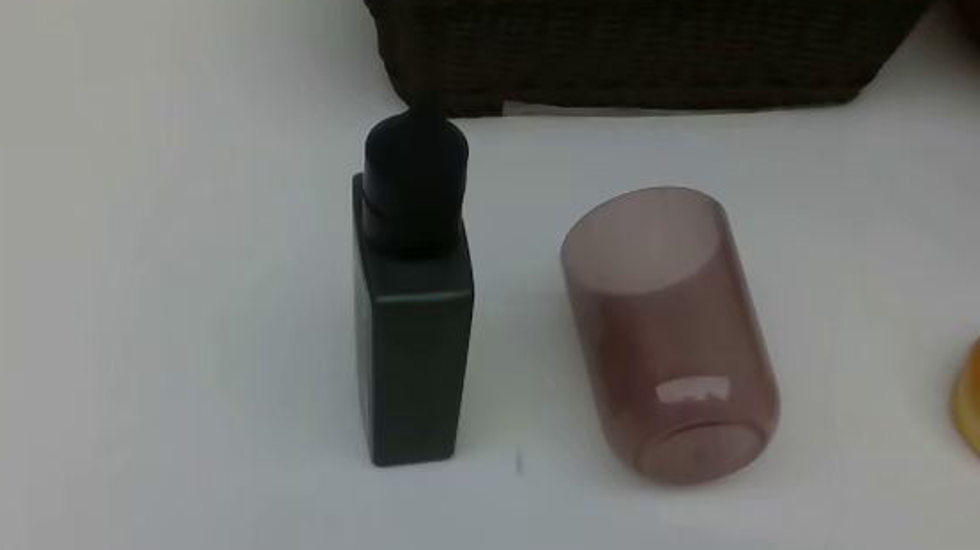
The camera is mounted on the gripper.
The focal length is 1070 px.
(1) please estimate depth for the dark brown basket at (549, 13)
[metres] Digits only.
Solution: 0.473
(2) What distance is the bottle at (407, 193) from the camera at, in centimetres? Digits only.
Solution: 30.8
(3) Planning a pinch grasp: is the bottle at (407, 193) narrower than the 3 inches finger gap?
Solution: yes
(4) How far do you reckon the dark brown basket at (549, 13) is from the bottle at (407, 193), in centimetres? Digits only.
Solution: 20.3
